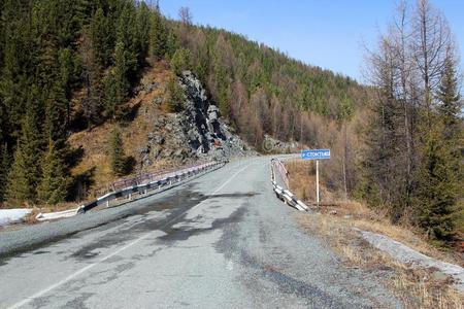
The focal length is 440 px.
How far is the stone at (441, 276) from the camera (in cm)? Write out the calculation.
Endpoints: (431, 274), (449, 280)
Actual span ≈ 33.5 cm
Span in the image = √((449 - 431)² + (280 - 274)²) = 19 px
Distance = focal length × actual span / span in the image = 440 × 33.5 / 19 = 775.8 cm
